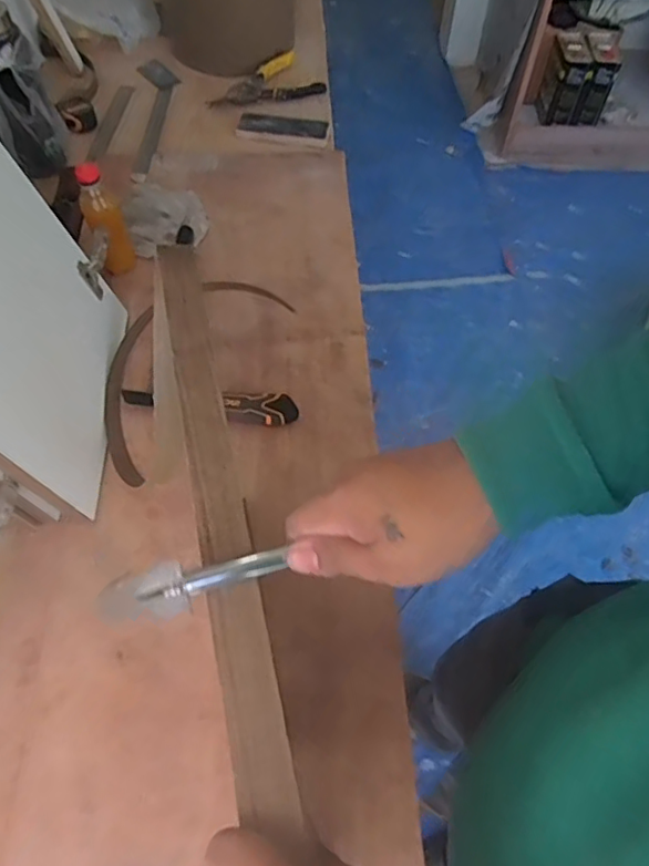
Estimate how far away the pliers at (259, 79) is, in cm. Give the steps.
Opposite edges: (208, 106), (324, 82)
Physical span across the view ≈ 24.2 cm
Span in the image = √((324 − 208)² + (106 − 82)²) = 118 px
Focal length ≈ 640 px
Depth = focal length × physical span ÷ span in the image = 640 × 24.2 ÷ 118 = 131.3 cm
